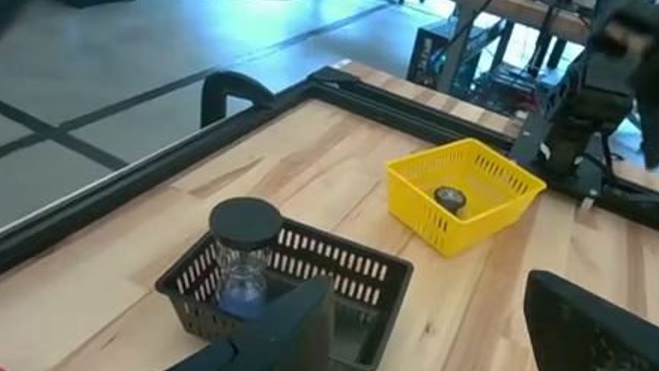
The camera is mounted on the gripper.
> The spot at (563, 56) or the spot at (482, 358), farther from camera?
the spot at (563, 56)
> I want to know how far the spot at (482, 358) is from the spot at (41, 33). (in m)
around 3.22 metres
> Straight-line distance, the spot at (203, 41) to the spot at (119, 329), in m?
around 3.09 metres
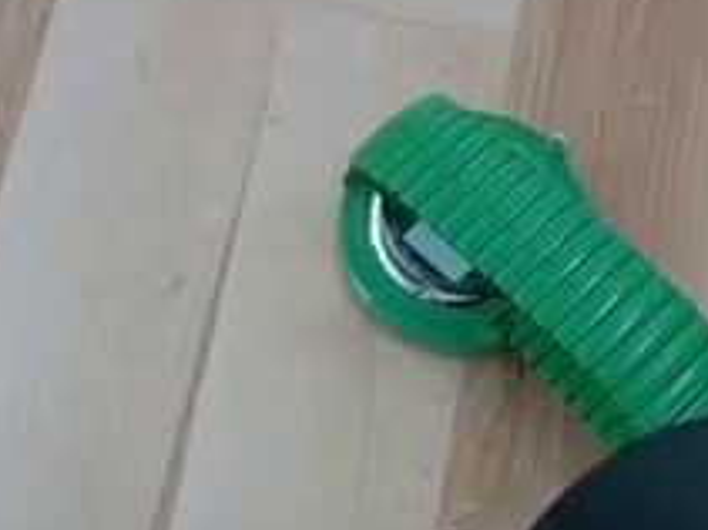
> I want to know how far the spot at (424, 202) is from the spot at (88, 72). (in m)
around 0.08 metres
> Straight-line distance, the spot at (327, 48) to the spot at (233, 343), in m?
around 0.06 metres
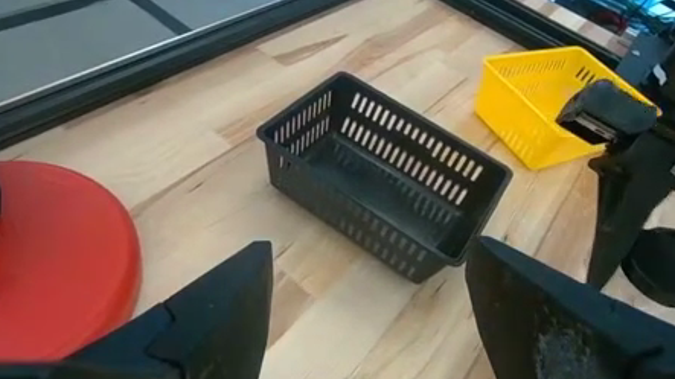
> I want to know how far the spot at (342, 181) is from the spot at (488, 233). (in m)
around 0.12 metres
> Straight-line distance, the spot at (86, 14) to the spot at (404, 70), in m?
around 1.78 metres
